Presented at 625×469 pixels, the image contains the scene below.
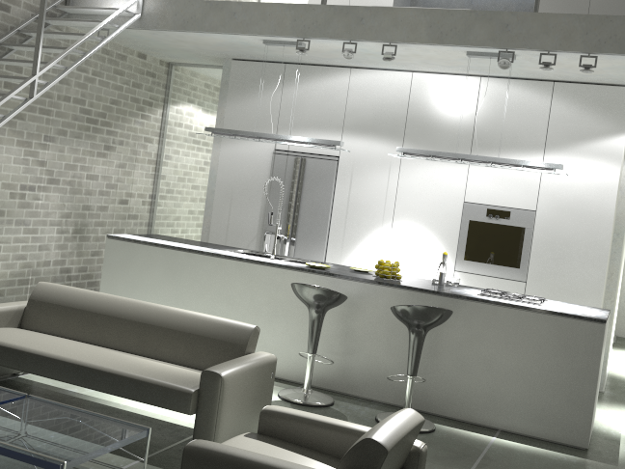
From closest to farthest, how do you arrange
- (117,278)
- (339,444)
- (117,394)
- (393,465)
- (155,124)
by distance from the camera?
(393,465) → (339,444) → (117,394) → (117,278) → (155,124)

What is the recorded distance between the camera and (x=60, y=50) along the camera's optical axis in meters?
7.52

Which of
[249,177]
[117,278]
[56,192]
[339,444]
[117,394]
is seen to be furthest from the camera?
[249,177]

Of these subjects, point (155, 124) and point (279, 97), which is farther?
point (155, 124)

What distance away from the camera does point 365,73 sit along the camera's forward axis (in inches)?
356

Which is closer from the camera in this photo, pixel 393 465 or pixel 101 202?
pixel 393 465

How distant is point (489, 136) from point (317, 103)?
187 centimetres

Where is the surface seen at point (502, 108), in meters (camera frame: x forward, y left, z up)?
(8.55, -1.87, 1.25)

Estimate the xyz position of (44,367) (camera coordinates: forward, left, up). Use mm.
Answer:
(5293, 1674, -830)

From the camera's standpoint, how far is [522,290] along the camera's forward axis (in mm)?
8492

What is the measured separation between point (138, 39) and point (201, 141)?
1.80 metres

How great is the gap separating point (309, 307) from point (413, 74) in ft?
10.7

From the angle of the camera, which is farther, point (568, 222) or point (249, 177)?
point (249, 177)

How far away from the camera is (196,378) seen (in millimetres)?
5227

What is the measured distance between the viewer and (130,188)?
10205mm

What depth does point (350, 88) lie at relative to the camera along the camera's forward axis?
358 inches

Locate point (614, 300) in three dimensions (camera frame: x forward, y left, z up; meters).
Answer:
(8.82, -3.03, -0.66)

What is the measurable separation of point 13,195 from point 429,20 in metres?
4.30

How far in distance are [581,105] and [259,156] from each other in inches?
133

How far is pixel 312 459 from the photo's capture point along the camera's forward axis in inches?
159

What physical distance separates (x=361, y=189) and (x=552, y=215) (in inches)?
76.2

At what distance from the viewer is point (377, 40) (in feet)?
24.4

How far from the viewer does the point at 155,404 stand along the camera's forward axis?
5.02 m
